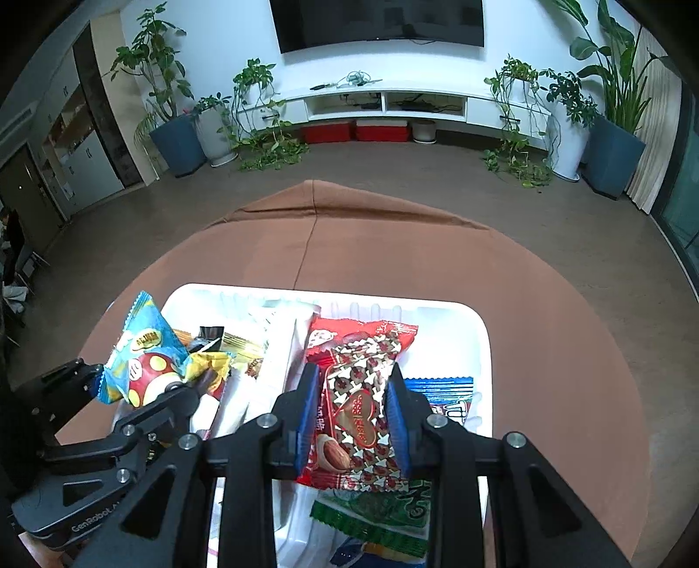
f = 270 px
How far is the surface at 285,141 from where the picture was taken? Answer in meters.

Approximately 1.57 metres

I want to know how far the surface at 296,140 is from the camera. Answer in meters.

Approximately 1.60 metres

For this image, determine the depth of the surface at 189,118. Answer in meters.

Approximately 1.43 metres

How far is it from the surface at 416,353 over to the surface at 537,442? Answer in meters.

Approximately 0.11 metres

Checking: how far is the surface at 189,118 from the surface at 410,221? Answer in meters.

Approximately 2.18 metres

Which is the closer of the two, the surface at 416,353 or the surface at 410,221?

The surface at 416,353

